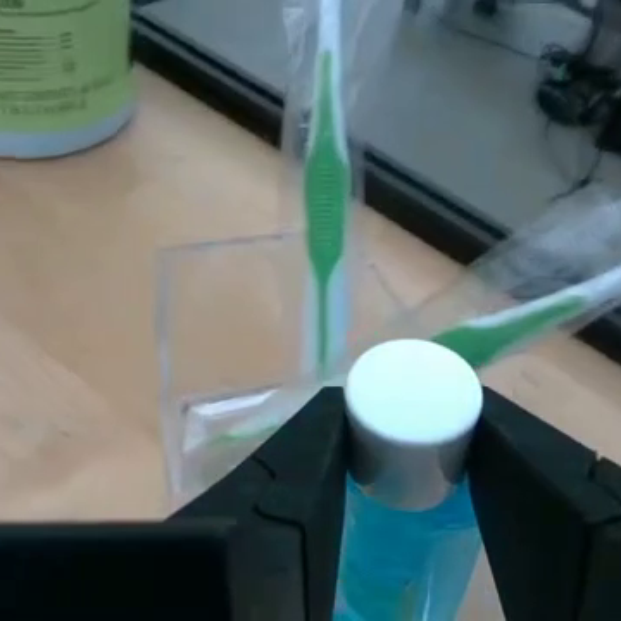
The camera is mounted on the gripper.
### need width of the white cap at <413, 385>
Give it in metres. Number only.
0.019

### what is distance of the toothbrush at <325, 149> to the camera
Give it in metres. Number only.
0.137

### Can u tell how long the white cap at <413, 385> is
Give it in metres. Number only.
0.028

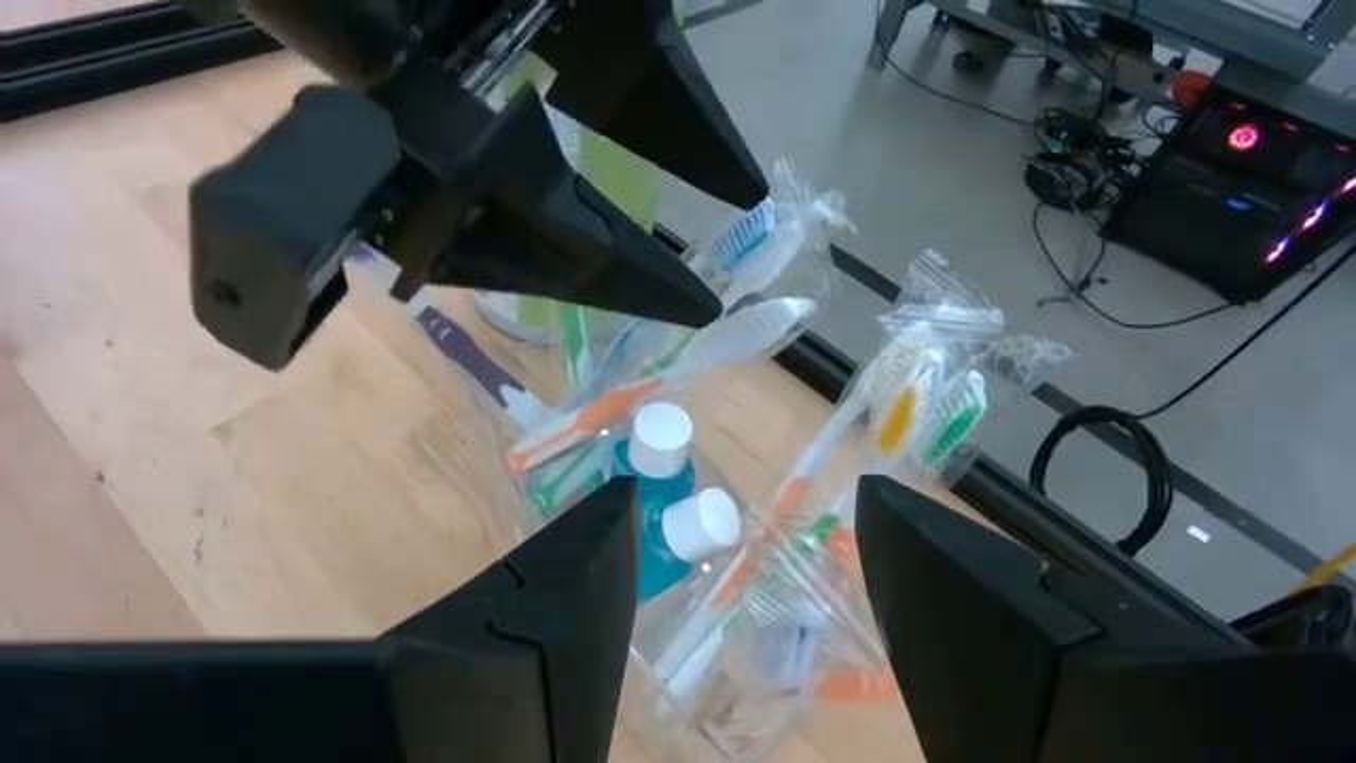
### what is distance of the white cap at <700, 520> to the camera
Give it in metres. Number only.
0.247

